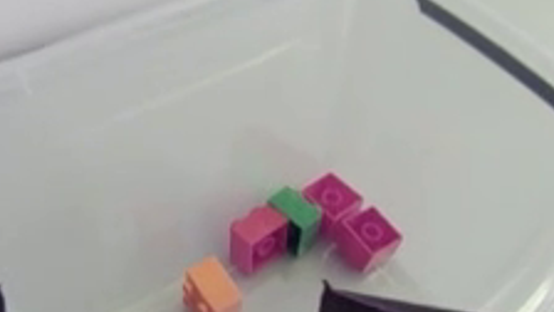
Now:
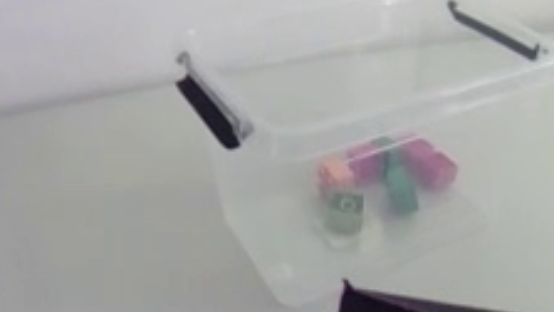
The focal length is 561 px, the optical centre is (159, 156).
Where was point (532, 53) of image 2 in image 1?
out of view
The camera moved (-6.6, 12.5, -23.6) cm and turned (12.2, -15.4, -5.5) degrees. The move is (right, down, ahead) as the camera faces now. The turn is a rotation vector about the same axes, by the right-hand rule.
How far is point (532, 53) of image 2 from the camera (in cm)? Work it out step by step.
Same point in image 1: out of view, so can't triangulate
Depth by eye ~ 38.5 cm
